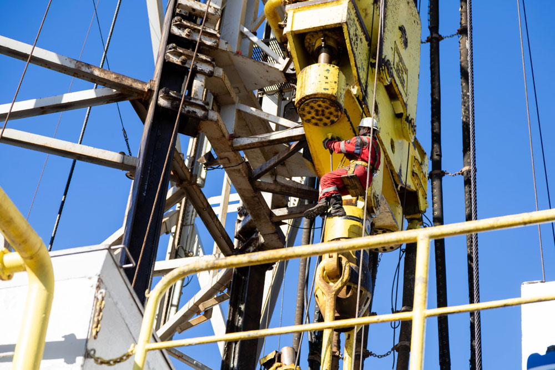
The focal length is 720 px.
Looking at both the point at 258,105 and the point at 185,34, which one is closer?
the point at 185,34

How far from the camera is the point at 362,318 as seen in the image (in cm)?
358

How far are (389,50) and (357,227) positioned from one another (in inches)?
129

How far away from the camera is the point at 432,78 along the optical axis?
1214cm

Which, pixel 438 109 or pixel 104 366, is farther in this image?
pixel 438 109

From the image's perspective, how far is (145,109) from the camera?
10.5m

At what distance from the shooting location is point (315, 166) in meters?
10.2

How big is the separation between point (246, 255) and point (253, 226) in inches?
377

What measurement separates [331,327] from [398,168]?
7.80 m

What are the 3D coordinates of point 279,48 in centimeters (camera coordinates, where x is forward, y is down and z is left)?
(1608, -306, -4)

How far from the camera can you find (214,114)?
10.3 meters

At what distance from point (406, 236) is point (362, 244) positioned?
22cm

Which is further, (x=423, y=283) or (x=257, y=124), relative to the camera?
(x=257, y=124)

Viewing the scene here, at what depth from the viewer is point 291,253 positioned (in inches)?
141

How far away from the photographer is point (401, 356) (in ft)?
31.7

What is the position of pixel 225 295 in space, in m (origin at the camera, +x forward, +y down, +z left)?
(14.08, 2.16, 1.02)

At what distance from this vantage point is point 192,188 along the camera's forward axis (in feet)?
38.8

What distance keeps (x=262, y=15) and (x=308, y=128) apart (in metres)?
4.59

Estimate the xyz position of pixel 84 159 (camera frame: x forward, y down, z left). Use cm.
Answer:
(1016, -36, 274)

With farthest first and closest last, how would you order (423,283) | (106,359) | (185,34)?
(185,34)
(106,359)
(423,283)

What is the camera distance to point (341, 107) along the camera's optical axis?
30.7ft

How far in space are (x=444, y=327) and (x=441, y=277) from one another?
995 mm

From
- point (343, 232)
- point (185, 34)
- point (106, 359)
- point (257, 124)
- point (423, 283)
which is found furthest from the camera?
point (257, 124)
